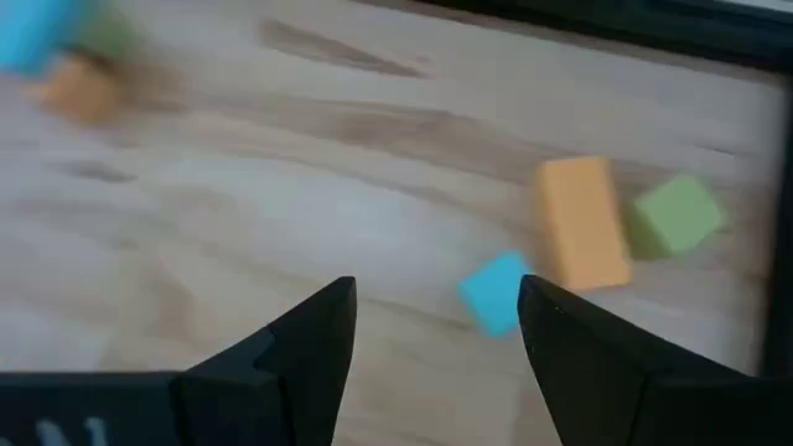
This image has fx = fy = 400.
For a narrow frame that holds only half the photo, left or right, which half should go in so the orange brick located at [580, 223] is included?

right

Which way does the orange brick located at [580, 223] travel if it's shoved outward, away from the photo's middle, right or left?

right

